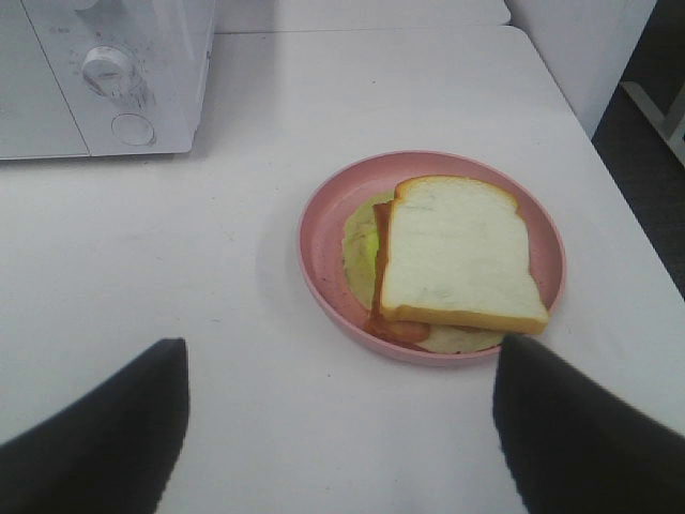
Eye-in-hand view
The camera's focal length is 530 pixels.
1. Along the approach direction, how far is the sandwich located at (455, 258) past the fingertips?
24.6 centimeters.
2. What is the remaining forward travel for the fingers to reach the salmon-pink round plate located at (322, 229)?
32.3 centimeters.
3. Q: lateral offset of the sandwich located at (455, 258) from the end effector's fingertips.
Right: 8.6 centimeters.
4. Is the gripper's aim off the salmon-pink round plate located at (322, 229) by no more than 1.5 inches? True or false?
False.
